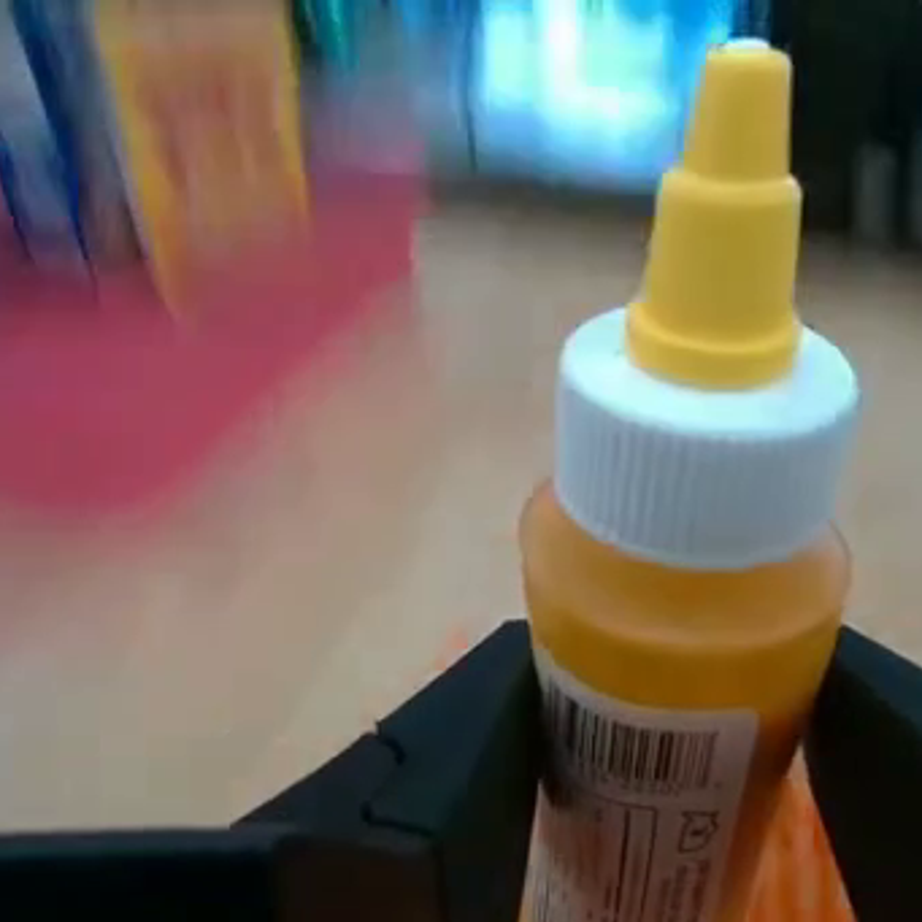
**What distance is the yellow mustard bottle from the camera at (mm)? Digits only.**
76

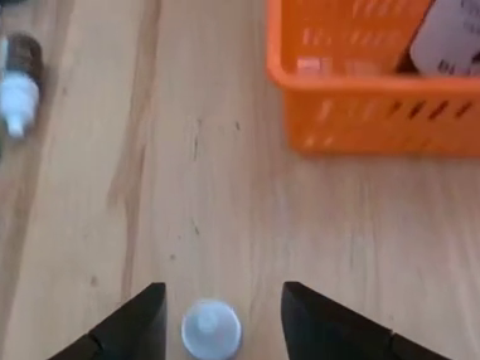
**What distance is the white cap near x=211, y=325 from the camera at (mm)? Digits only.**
120

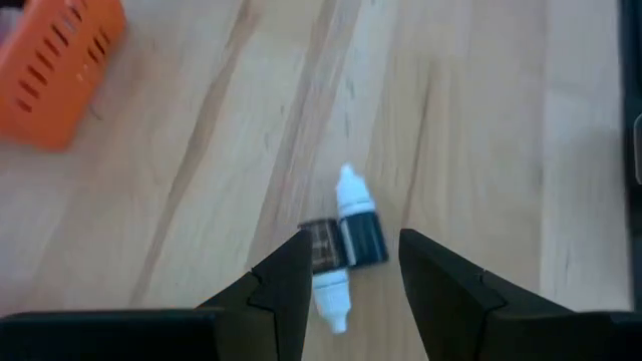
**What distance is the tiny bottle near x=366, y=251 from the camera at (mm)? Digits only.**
139

